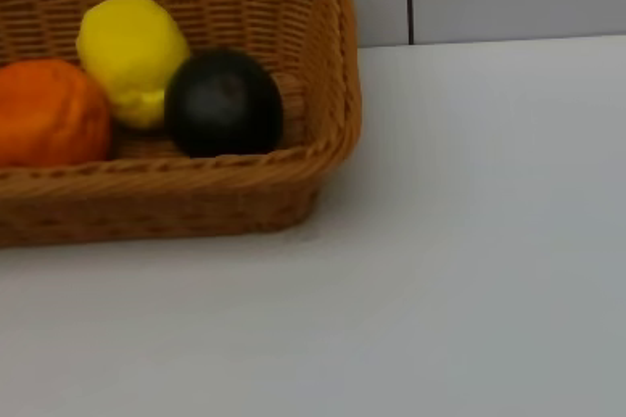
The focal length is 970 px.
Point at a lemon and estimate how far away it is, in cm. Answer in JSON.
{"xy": [131, 55], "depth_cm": 52.9}
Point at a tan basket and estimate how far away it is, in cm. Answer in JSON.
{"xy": [140, 208], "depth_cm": 49.7}
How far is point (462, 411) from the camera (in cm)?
45.0
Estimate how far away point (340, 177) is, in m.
0.564
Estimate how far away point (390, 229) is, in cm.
53.4
